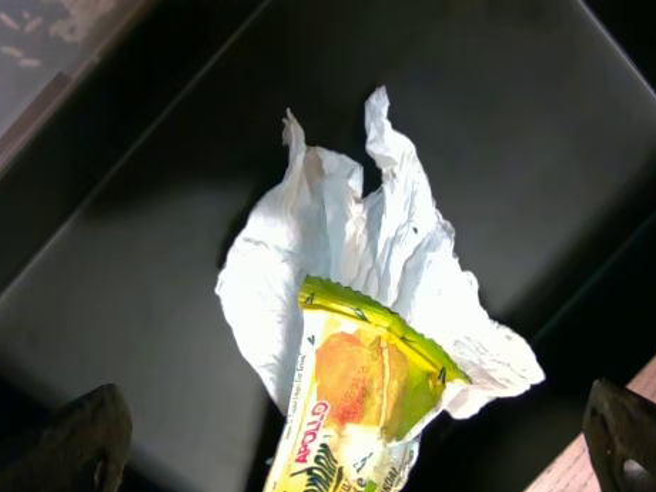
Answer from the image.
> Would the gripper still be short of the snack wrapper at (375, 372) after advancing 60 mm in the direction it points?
No
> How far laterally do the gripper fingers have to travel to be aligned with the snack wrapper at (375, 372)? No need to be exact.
Right: 8 mm
